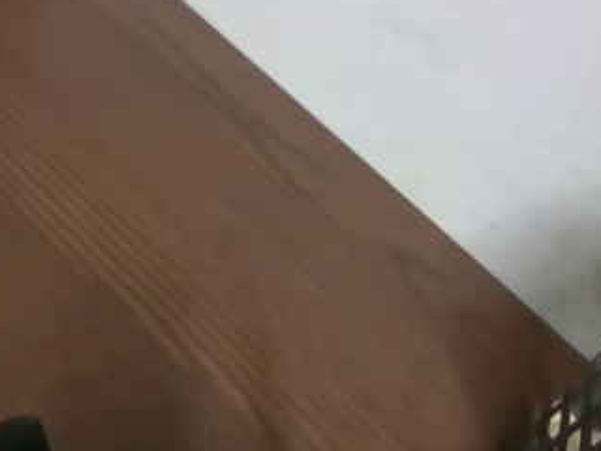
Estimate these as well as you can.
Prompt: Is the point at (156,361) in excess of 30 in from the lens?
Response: No

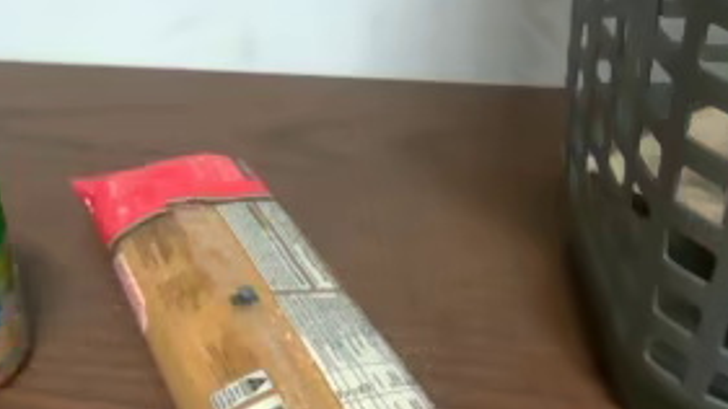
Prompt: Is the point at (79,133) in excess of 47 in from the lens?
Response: No

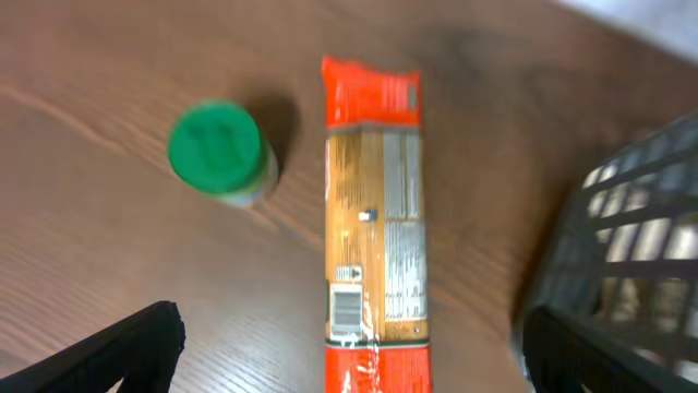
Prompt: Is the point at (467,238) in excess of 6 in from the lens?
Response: Yes

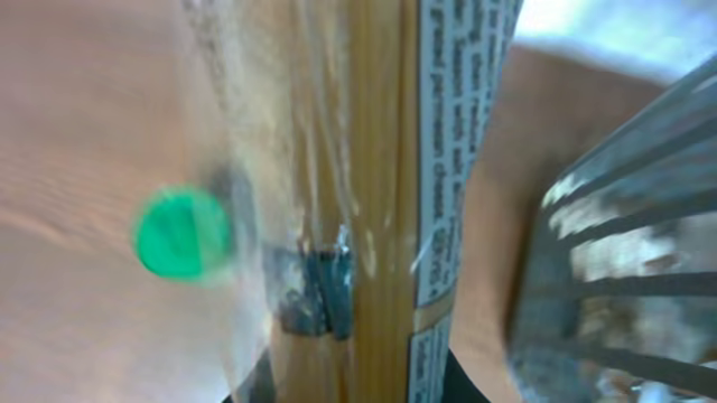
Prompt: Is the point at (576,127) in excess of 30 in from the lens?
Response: No

